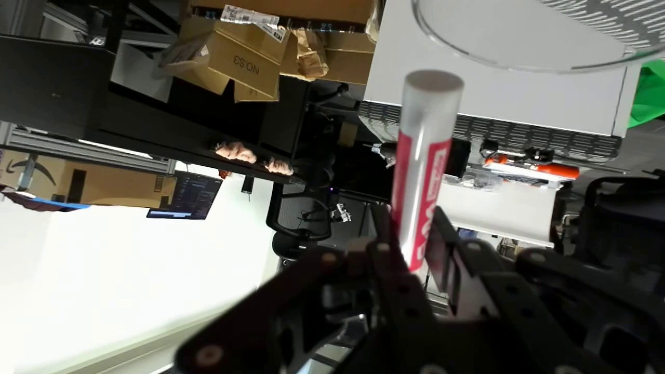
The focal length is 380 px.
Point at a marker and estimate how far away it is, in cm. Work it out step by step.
Pixel: (423, 171)
Edges: (395, 163), (443, 174)
Apparent size = sqrt((443 - 395)^2 + (174 - 163)^2) = 49 px
Actual size ≈ 1.6 cm
Depth = focal length * actual size / apparent size = 380 * 1.6 / 49 = 12.4 cm
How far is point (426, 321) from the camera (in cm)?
8.6
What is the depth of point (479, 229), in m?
1.119
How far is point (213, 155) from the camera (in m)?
1.288
